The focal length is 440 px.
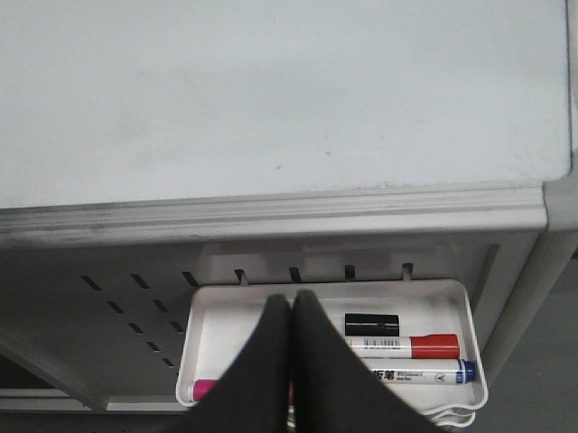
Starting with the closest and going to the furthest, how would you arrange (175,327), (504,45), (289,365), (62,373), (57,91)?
(289,365)
(504,45)
(57,91)
(175,327)
(62,373)

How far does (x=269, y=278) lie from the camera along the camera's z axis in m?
0.328

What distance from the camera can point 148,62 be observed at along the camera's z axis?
195 mm

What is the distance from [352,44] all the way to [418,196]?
0.224 feet

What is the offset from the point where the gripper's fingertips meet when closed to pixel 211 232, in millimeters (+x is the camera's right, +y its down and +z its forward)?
(-36, -21, 75)

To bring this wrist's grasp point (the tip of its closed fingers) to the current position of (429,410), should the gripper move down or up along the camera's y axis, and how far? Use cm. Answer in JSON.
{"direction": "down", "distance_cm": 9.5}

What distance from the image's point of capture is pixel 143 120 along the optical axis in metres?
0.197

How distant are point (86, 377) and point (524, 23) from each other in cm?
54.2

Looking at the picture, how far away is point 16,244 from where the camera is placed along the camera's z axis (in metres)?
0.205

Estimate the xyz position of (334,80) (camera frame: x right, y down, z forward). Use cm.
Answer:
(1.8, -5.3, 18.5)

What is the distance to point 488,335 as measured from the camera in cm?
36.7

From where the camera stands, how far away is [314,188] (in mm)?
188

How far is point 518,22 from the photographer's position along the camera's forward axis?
0.569 feet

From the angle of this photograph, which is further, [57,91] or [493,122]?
[57,91]

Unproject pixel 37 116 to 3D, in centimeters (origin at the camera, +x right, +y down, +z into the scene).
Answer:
(-11.6, -4.1, 20.3)

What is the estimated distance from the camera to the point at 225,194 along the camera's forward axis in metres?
0.193

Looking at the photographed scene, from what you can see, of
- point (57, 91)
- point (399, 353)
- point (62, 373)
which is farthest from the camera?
point (62, 373)

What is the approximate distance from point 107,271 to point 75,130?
145 millimetres

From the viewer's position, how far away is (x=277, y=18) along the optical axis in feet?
0.612

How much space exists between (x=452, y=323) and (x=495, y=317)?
0.052 metres

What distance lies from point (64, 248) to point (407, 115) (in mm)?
162

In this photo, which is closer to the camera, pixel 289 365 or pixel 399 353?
pixel 289 365

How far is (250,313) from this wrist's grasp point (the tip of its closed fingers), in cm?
23.0

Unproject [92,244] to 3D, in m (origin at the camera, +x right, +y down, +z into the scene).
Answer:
(-0.090, 0.017, 0.199)

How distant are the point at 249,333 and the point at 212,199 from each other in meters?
0.170

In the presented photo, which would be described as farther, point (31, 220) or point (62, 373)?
point (62, 373)

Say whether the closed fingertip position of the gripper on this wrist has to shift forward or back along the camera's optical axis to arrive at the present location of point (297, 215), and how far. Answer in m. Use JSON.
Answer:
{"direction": "forward", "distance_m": 0.070}
